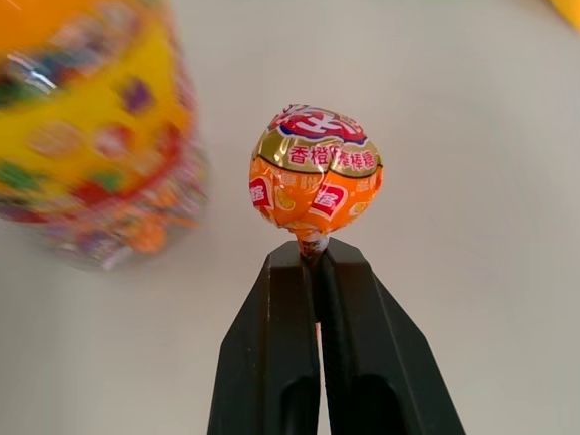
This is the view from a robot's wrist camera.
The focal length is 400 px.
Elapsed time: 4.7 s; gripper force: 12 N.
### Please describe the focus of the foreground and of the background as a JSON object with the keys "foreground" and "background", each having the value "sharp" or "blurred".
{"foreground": "sharp", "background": "blurred"}

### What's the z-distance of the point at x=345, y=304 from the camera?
7.1 cm

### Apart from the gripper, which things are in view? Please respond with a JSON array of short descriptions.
["wrapped lollipop", "container with a colourful yellow label", "yellow object at the top right corner", "pale surface"]

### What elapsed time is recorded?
The recorded elapsed time is 4.7 s.

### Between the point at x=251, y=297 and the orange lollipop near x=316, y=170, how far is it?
2.8 cm

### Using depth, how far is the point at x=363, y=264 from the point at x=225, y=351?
3.4 cm

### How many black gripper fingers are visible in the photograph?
Two black gripper fingers are visible.

